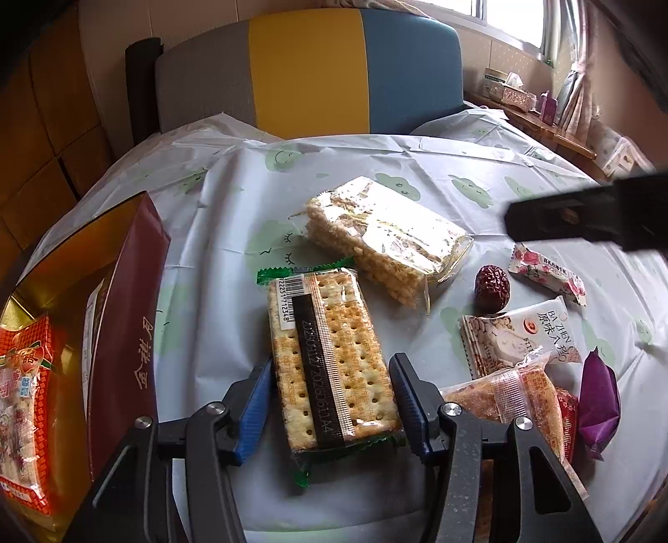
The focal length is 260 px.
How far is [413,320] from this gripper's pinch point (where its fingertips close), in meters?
0.05

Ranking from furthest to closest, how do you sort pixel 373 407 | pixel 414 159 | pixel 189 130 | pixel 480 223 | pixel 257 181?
pixel 189 130
pixel 414 159
pixel 257 181
pixel 480 223
pixel 373 407

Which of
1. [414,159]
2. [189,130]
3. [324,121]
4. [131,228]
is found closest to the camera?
[131,228]

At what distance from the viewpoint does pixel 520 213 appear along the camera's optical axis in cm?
8.5

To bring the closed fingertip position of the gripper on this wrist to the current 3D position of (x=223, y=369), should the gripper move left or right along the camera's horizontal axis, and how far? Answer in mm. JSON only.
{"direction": "left", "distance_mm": 55}

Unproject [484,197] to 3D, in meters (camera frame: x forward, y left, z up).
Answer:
(0.226, -0.162, 0.100)

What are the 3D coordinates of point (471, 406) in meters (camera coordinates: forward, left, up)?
(0.084, -0.055, -0.046)

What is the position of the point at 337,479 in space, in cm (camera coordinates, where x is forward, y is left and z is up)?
(8.8, -0.2, -8.0)

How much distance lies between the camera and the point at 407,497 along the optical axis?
80mm

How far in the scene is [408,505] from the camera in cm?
7.8

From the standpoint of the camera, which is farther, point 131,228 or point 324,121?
point 324,121

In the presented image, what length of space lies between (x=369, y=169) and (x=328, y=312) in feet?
0.64

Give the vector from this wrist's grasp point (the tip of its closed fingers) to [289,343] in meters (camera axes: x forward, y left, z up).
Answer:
(-0.021, 0.019, 0.012)

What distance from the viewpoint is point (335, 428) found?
3.36 inches

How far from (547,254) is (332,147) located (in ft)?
0.86

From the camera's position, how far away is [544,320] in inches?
4.58

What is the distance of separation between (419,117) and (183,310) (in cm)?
91.0

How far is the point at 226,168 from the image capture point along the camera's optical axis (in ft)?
0.77

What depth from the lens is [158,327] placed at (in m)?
0.14

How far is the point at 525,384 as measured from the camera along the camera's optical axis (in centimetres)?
7.9

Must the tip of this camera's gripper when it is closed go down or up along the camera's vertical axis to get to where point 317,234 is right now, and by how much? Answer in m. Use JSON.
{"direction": "up", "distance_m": 0.073}

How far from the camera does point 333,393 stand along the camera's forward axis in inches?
3.73

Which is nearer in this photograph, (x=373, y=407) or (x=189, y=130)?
(x=373, y=407)

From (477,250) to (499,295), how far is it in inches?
2.32

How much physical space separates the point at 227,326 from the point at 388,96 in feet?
2.85

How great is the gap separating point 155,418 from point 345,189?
0.634 ft

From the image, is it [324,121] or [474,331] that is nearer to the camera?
[474,331]
